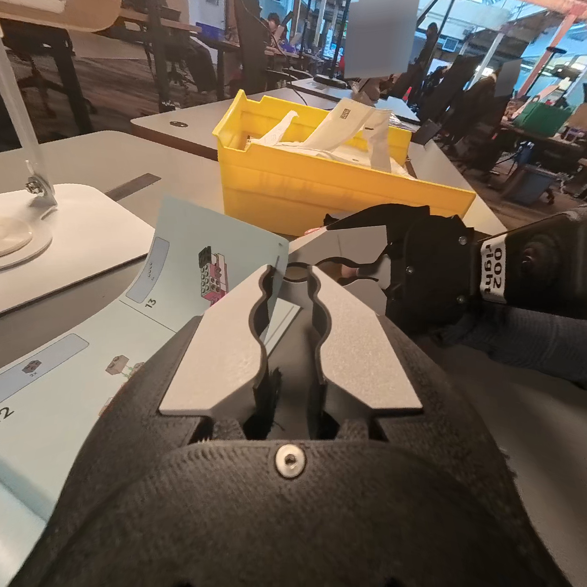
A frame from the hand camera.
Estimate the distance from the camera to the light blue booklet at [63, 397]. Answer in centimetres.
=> 14.1 cm
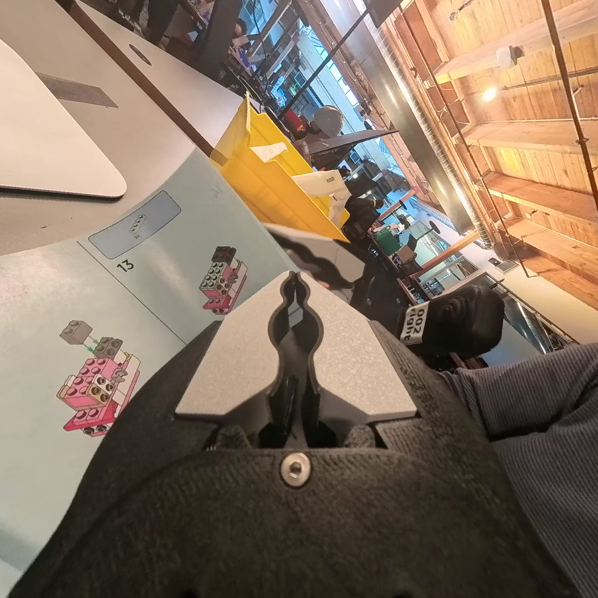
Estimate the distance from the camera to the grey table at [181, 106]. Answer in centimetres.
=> 42.0 cm
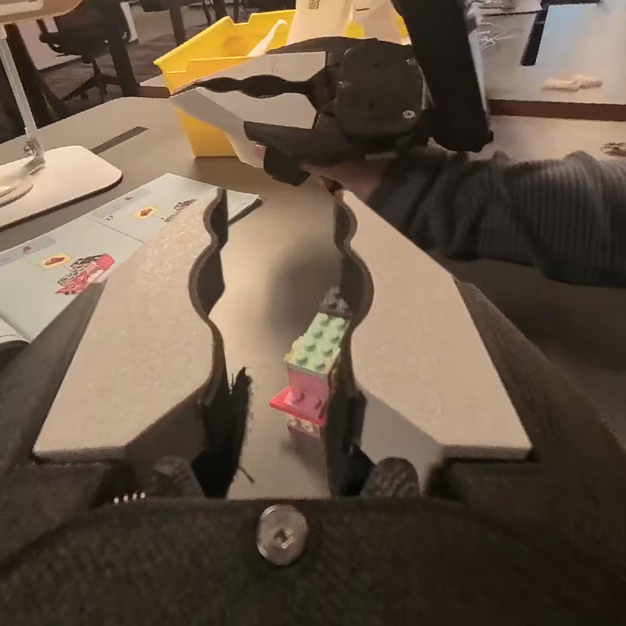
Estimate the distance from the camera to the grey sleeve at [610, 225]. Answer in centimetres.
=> 23.3 cm
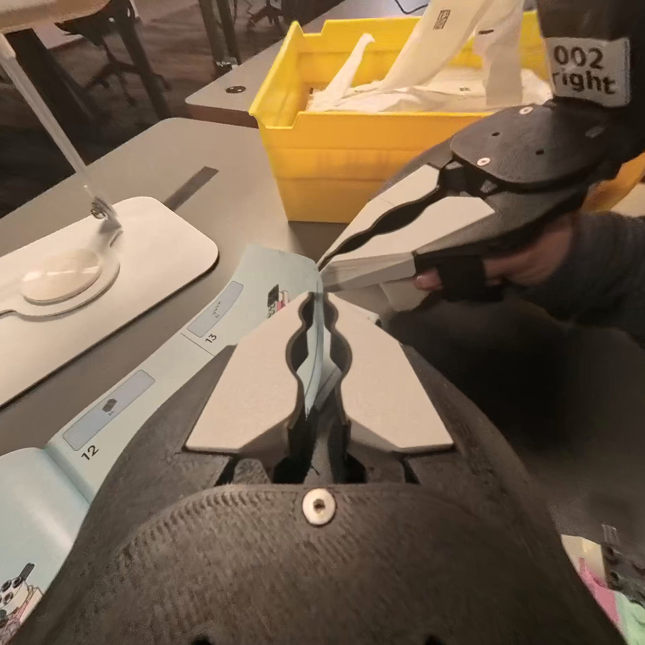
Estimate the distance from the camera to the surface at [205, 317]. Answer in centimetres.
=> 21.6 cm
